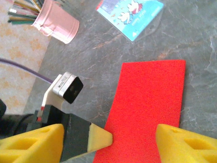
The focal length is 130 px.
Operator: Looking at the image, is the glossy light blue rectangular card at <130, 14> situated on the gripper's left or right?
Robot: right
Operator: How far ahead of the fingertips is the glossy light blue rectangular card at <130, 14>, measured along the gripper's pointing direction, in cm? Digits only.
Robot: 23.4
